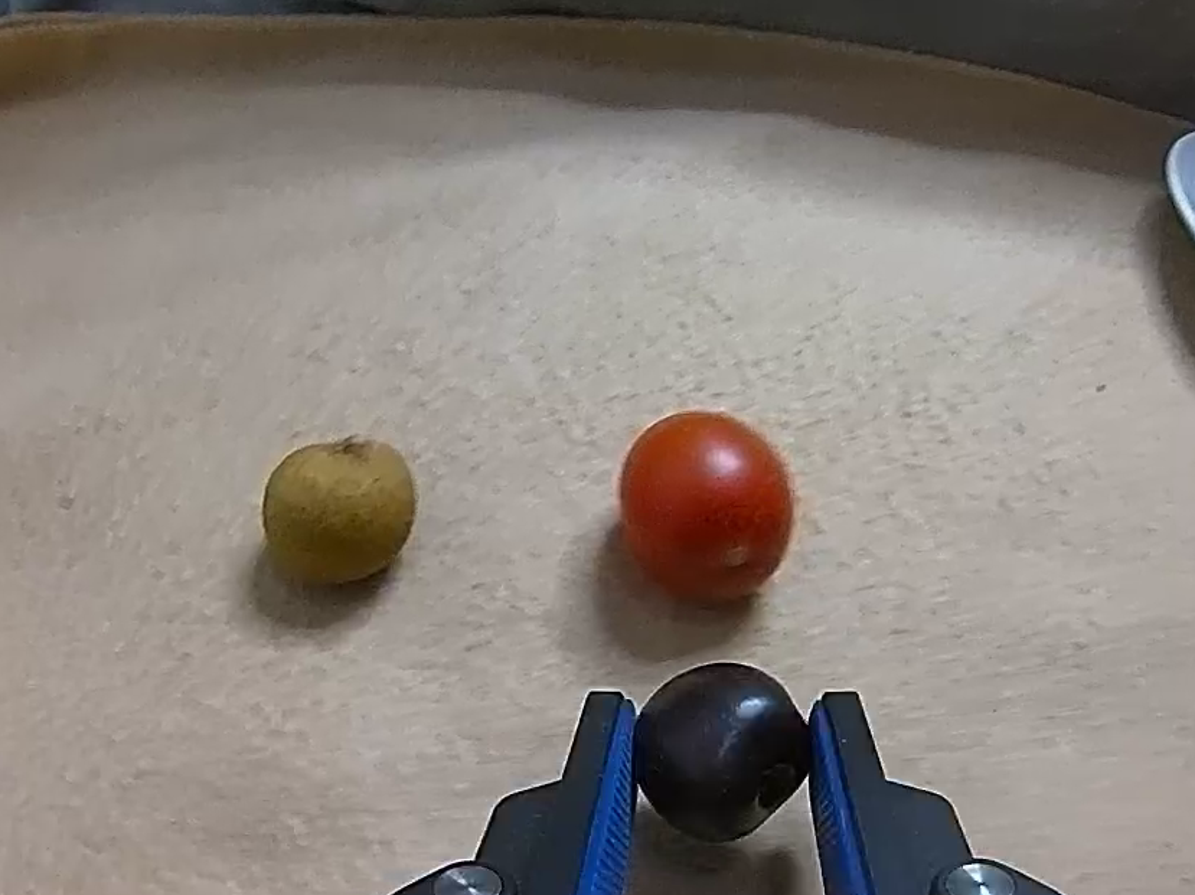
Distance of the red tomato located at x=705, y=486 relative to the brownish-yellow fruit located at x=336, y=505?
5.9 centimetres
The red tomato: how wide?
2.8 centimetres
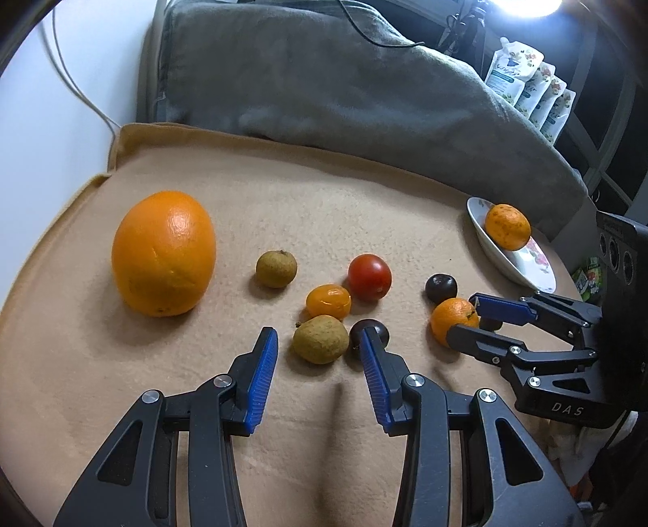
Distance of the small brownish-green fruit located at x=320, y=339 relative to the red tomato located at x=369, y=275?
5.7 centimetres
